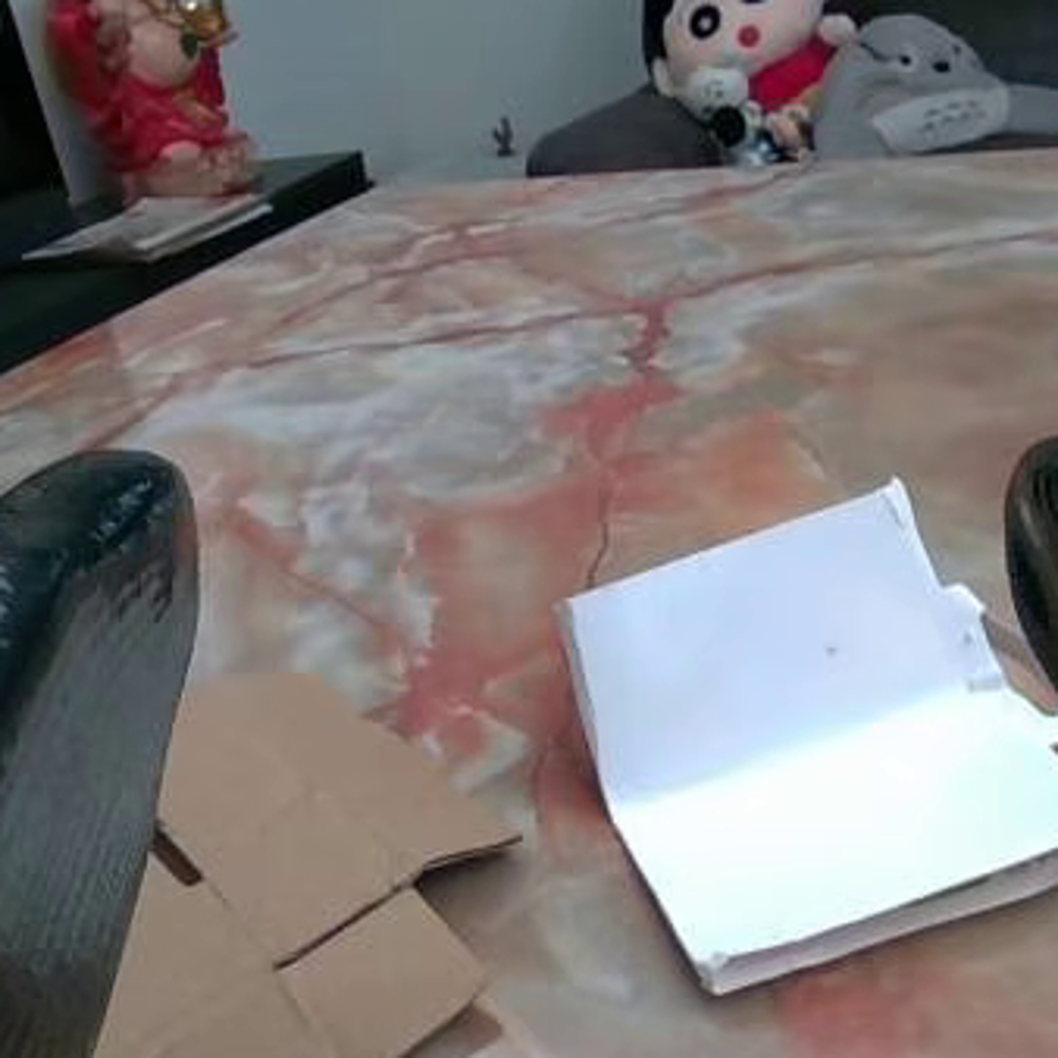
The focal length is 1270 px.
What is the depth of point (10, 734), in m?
0.064
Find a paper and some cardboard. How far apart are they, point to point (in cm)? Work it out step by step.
Paper: at (831, 777), depth ~ 26.4 cm
Cardboard: at (289, 962), depth ~ 25.4 cm
Difference in the image plane ~ 11.7 cm
Depth difference = 26.4 - 25.4 = 1.0 cm
Distance = sqrt(difference in the image plane**2 + depth difference**2) = sqrt(11.7**2 + 1.0**2) = 11.7 cm
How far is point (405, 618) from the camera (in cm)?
37.0
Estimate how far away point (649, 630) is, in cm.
28.1
